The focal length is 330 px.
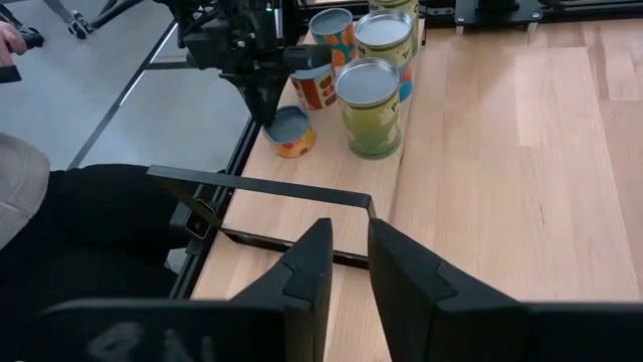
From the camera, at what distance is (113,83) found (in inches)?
82.76

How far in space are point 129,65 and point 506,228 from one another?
8.184 feet

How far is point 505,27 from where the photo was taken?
523 mm

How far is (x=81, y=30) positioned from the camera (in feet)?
8.288

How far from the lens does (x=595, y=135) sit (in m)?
0.398

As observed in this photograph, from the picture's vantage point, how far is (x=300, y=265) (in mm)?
71

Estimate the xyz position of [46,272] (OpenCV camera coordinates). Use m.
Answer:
(-0.495, 0.164, 0.586)

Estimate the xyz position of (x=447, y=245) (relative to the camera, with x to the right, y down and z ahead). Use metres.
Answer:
(0.144, 0.074, 0.371)

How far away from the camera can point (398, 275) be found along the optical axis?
7.7 cm

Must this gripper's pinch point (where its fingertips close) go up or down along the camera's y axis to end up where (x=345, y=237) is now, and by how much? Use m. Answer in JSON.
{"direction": "down", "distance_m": 0.043}

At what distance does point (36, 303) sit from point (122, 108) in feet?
5.717

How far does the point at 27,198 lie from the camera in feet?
1.993

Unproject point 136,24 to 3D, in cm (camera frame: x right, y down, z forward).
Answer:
(-140.9, -119.0, 247.8)

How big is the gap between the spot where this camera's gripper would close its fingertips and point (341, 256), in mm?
271

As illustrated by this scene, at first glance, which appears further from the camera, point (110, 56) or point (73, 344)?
point (110, 56)

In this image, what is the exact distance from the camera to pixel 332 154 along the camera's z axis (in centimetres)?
41.8

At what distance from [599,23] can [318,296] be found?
25.44 inches

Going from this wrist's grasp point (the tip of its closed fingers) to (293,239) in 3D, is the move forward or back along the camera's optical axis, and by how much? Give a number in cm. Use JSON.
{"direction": "forward", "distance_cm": 25.9}

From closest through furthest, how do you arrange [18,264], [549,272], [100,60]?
1. [549,272]
2. [18,264]
3. [100,60]

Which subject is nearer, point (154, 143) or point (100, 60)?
point (154, 143)

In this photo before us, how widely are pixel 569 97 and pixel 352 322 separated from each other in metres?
0.407

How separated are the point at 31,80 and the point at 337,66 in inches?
112.83

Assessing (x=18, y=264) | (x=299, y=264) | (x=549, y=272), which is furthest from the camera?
(x=18, y=264)

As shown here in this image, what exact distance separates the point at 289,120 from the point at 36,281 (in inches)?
21.69

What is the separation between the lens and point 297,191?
239 millimetres

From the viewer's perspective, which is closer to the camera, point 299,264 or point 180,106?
point 299,264

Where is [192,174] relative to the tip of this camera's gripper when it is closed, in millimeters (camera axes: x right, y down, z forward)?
(-117, -24, 162)
